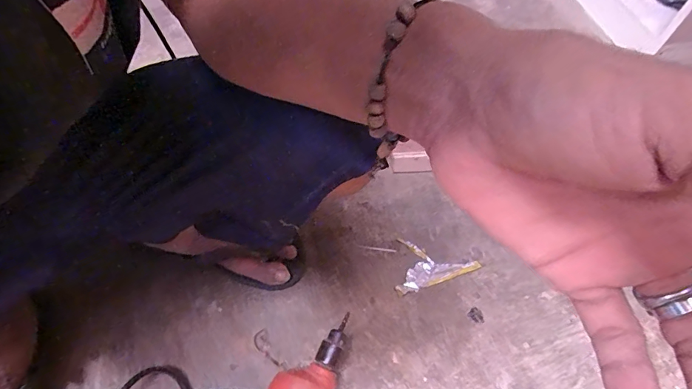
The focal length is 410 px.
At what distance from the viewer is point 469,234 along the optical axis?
0.696 m

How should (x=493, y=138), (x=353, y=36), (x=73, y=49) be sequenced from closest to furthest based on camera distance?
(x=493, y=138) → (x=353, y=36) → (x=73, y=49)

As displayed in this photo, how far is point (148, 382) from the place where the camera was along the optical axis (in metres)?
0.542

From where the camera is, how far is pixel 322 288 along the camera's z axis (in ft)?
2.063

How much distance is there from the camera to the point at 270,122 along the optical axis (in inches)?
12.28

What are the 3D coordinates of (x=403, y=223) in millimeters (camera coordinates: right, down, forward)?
(96, 49, 693)

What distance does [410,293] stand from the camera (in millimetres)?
626

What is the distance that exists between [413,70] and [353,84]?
0.038m

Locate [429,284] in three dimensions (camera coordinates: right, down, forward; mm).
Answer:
(130, 139, 637)

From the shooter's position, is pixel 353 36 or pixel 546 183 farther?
pixel 353 36

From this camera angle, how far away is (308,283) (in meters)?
0.632

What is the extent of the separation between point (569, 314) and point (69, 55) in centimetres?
66.5

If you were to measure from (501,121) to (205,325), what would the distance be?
22.20 inches

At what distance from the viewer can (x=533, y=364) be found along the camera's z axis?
57.7 centimetres

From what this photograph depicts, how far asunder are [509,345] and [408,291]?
160 millimetres

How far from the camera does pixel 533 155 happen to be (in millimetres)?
126

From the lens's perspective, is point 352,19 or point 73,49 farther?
point 73,49

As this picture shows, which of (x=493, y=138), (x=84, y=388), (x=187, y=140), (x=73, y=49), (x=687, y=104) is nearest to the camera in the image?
(x=687, y=104)

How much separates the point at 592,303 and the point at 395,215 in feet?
1.789

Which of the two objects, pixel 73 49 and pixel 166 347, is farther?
pixel 166 347

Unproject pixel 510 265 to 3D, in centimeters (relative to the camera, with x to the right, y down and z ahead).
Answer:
(26.1, 11.2, 65.4)

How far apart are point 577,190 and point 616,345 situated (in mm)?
59

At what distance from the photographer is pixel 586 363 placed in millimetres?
568
